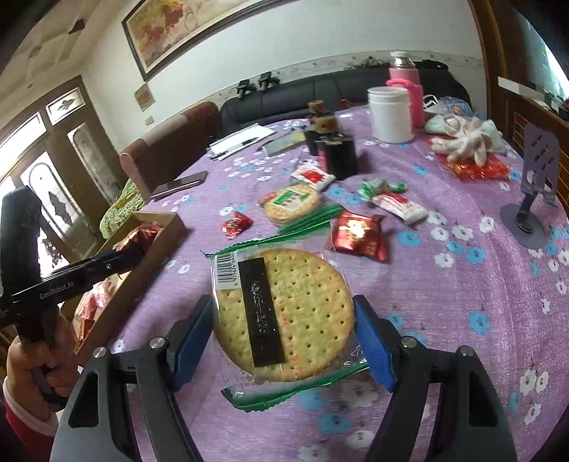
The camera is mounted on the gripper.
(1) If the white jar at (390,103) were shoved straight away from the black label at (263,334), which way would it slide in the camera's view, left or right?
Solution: Right.
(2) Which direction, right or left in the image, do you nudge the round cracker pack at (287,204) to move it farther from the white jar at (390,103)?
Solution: Left.
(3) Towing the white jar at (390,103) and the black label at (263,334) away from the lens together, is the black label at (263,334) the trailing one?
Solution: Yes.
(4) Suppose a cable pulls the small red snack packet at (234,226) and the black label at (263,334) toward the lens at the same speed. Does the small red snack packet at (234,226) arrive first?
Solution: No.
